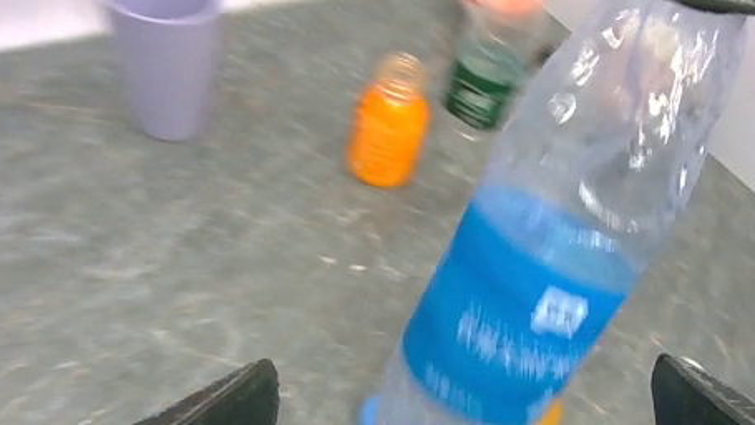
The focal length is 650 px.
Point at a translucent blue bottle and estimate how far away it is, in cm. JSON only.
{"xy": [586, 185], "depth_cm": 19.4}
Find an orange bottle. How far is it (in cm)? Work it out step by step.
Position in the image: (394, 110)
Edges: (375, 185), (407, 55)
Size in the image = sqrt((407 - 375)^2 + (185 - 55)^2) = 134 px
Actual size ≈ 12.0 cm
Depth = focal length * actual size / size in the image = 650 * 12.0 / 134 = 58.2 cm
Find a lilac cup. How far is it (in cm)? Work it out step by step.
Position in the image: (161, 2)
Edges: (117, 60), (221, 29)
Size in the image = sqrt((221 - 117)^2 + (60 - 29)^2) = 109 px
Actual size ≈ 8.2 cm
Depth = focal length * actual size / size in the image = 650 * 8.2 / 109 = 48.9 cm
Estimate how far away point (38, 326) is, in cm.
43.9
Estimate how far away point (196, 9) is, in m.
0.526
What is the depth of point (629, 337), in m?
0.592
